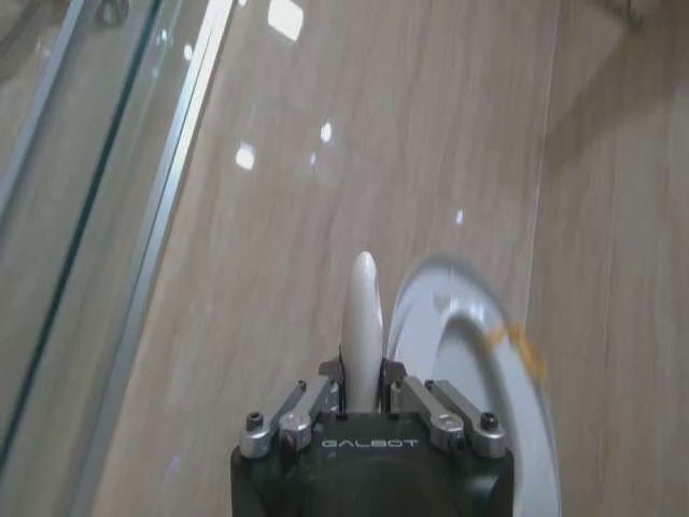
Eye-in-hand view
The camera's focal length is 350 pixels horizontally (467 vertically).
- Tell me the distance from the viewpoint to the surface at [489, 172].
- ~1175 mm.
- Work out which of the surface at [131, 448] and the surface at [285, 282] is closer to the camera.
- The surface at [131, 448].
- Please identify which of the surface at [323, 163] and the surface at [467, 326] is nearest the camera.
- The surface at [467, 326].
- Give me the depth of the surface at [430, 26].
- ~1157 mm.
